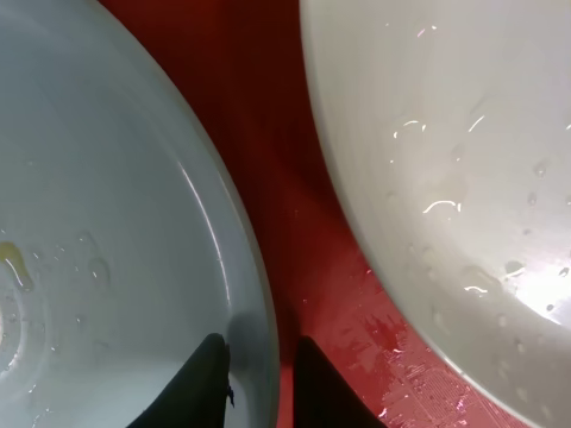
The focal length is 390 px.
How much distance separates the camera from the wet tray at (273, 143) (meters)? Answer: 0.091 m
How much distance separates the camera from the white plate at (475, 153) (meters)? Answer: 0.084 m
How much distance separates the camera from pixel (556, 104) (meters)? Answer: 0.080 m
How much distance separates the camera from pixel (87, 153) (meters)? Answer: 0.093 m
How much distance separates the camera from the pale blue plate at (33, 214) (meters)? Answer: 0.097 m
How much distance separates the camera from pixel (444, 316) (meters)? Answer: 0.083 m
